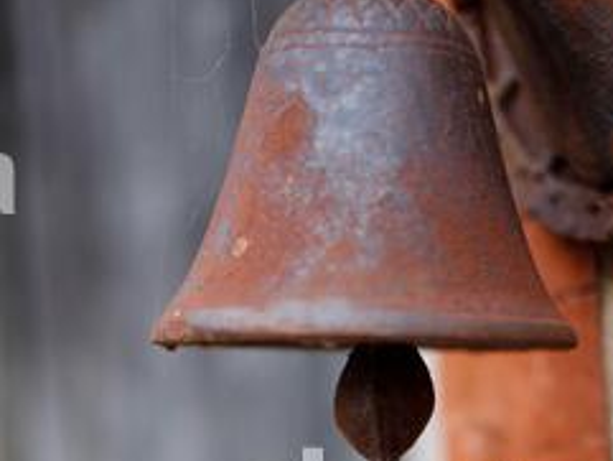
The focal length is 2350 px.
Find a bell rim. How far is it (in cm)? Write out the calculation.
Pixel: (367, 329)
Edge pixels: (158, 329), (576, 334)
Span in pixels = √((576 − 158)² + (334 − 329)²) = 418 px
Physical span ≈ 8.4 cm
Distance from the camera = focal length × physical span ÷ span in pixels = 2350 × 8.4 ÷ 418 = 47.2 cm
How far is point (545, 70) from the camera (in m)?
0.56
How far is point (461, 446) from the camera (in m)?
0.69
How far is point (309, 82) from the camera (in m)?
0.49
